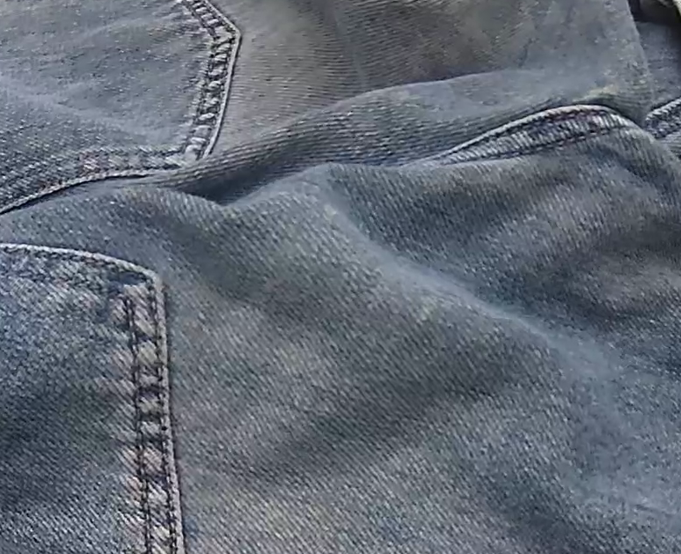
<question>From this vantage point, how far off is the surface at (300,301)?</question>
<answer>Its depth is about 14.9 cm.</answer>
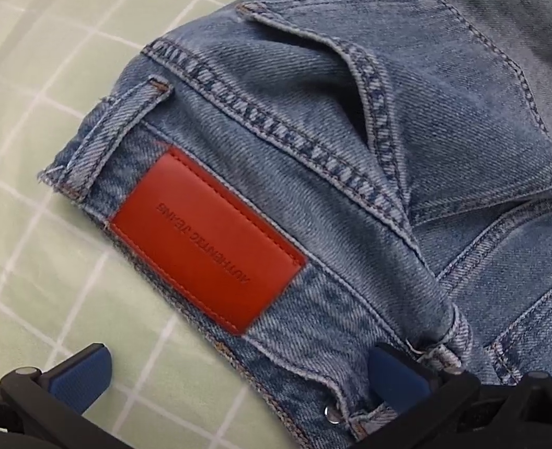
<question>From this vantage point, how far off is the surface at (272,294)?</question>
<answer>Its depth is about 14.8 cm.</answer>
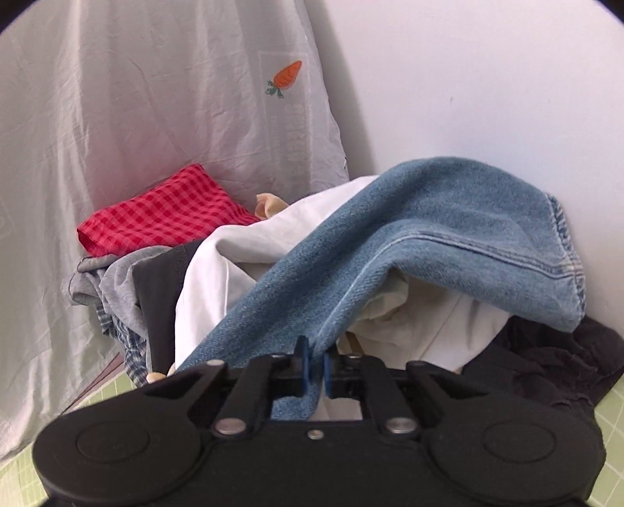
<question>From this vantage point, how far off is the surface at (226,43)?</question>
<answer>Its depth is about 31.3 cm.</answer>
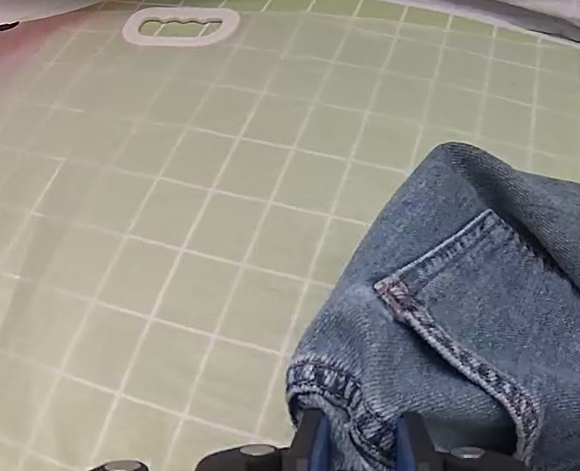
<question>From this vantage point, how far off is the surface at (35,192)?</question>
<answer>Its depth is about 38.8 cm.</answer>
